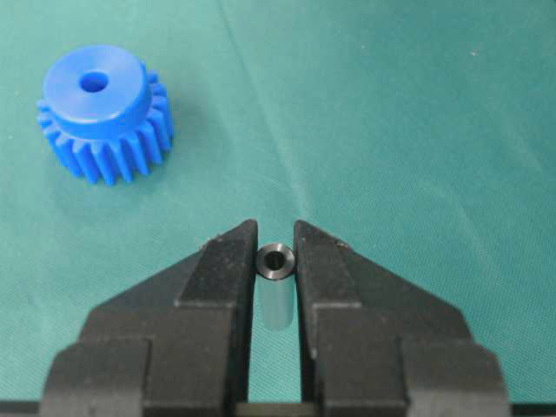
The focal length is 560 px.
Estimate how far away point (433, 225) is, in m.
0.286
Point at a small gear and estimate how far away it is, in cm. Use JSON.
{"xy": [105, 117], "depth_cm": 26.2}
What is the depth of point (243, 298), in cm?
11.8
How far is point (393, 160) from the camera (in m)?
0.305
